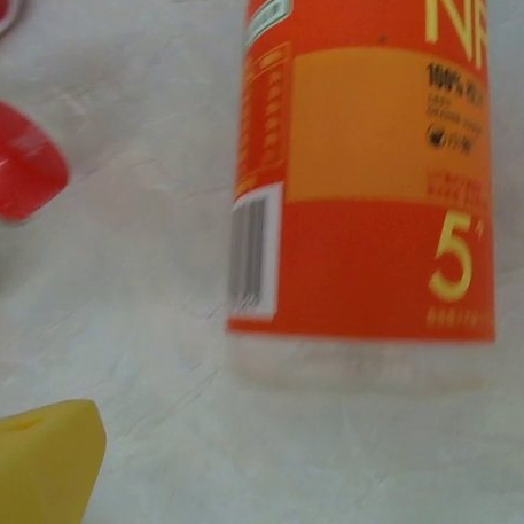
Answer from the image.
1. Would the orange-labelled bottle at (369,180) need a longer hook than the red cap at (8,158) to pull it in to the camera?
No
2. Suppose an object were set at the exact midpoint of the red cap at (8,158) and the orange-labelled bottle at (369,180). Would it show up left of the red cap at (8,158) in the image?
No
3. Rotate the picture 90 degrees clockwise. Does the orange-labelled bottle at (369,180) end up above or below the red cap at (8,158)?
Below
